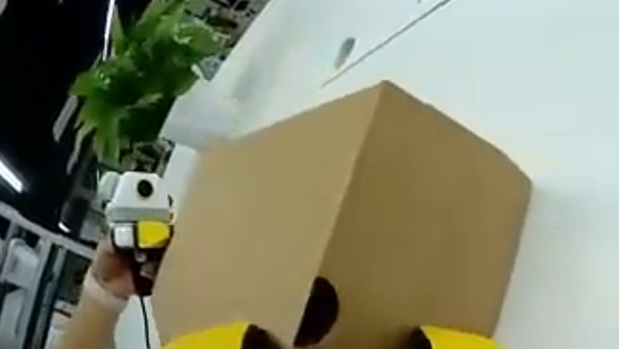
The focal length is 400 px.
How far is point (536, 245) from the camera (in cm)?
15.2
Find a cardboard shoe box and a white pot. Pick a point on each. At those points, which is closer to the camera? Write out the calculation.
Cardboard shoe box: pixel (359, 222), depth ≈ 10.7 cm
White pot: pixel (202, 117), depth ≈ 75.1 cm
Comparison: 10.7 < 75.1
Closer to the camera: cardboard shoe box
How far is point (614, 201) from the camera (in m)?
0.126
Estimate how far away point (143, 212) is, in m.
0.424
